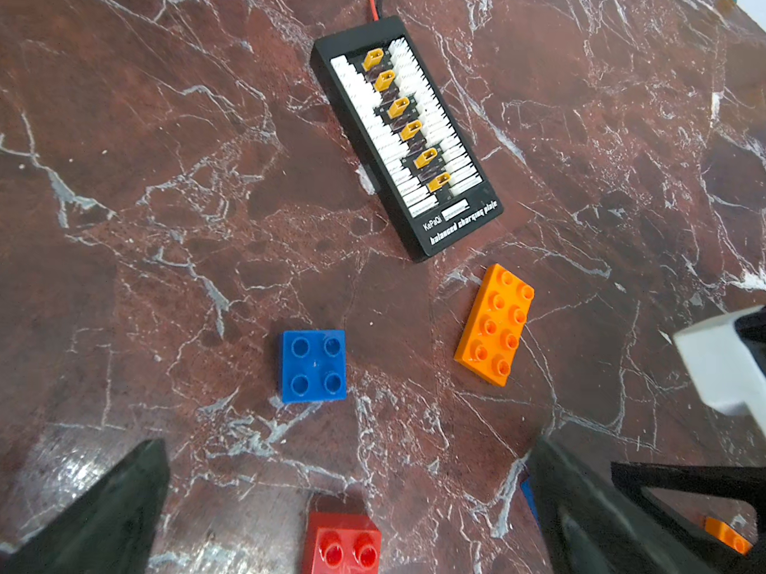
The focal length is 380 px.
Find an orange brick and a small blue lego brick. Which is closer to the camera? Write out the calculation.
Orange brick: pixel (488, 342), depth ≈ 22.5 cm
Small blue lego brick: pixel (312, 351), depth ≈ 18.5 cm
Comparison: 18.5 < 22.5
Closer to the camera: small blue lego brick
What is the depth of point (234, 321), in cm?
19.6
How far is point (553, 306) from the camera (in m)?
0.258
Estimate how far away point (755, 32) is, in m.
0.425
